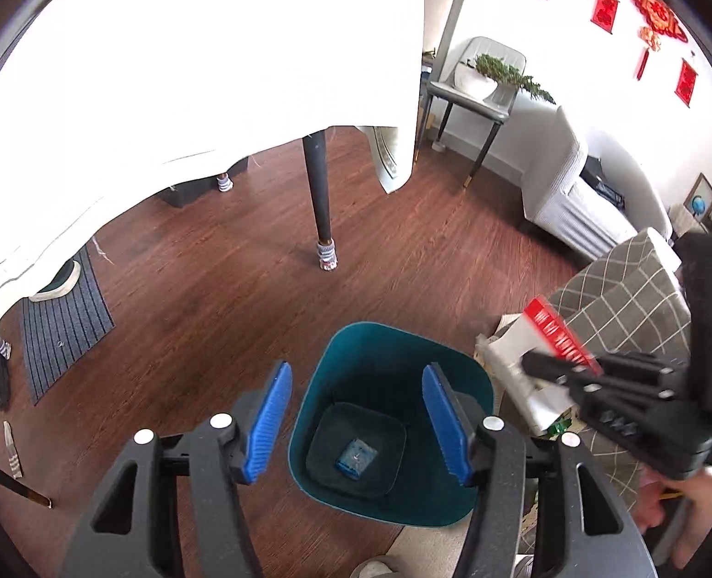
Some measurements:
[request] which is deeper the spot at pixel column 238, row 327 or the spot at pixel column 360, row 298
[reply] the spot at pixel column 360, row 298
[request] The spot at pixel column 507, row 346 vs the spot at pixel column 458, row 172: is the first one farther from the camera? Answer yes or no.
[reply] no
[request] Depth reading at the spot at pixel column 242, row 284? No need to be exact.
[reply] ~691 mm
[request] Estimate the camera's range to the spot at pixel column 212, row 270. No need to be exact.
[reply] ~698 mm
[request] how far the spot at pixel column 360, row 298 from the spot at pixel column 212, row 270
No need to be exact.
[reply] ~412 mm
